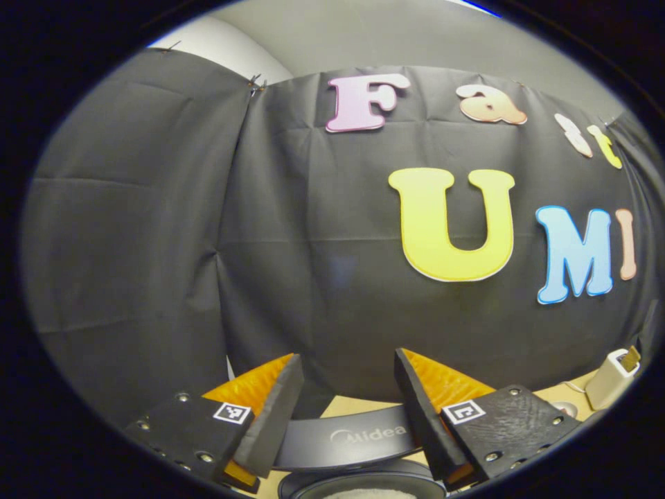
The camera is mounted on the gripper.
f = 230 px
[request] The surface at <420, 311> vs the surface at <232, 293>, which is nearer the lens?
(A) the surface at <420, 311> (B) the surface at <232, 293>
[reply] A
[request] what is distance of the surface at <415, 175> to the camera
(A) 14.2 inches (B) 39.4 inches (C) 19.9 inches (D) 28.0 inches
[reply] C
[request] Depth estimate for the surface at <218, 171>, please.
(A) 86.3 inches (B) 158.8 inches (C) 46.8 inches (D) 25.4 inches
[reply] D
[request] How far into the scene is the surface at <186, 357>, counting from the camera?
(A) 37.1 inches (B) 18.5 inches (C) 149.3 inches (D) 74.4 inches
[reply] B
